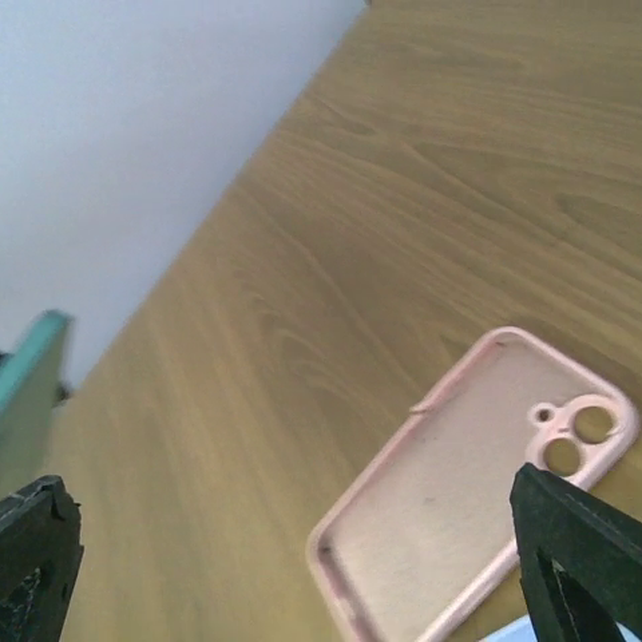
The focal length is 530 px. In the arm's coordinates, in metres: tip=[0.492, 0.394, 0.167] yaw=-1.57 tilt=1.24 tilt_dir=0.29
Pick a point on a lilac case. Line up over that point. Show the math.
Lilac case: at (415, 545)
Where the gripper would land: (572, 613)
Gap right in the picture ~ -0.057 m
Gap up in the picture ~ 0.034 m
Picture right, in the arm's axes = (cos(yaw), sin(yaw)) = (cos(-1.57), sin(-1.57)) = (0.001, -1.000)
Picture up, in the arm's axes = (-sin(yaw), cos(yaw)) = (1.000, 0.001)
Move = gap right * picture right + gap up * picture up = -0.057 * (0.001, -1.000) + 0.034 * (1.000, 0.001) = (0.034, 0.057) m
Target = tip + move = (0.492, 0.394) + (0.034, 0.057) = (0.526, 0.451) m
Length of the move = sqrt(0.034**2 + 0.057**2) = 0.066 m
Lined up before moving (within 0.02 m)? 0.066 >= 0.02, so no
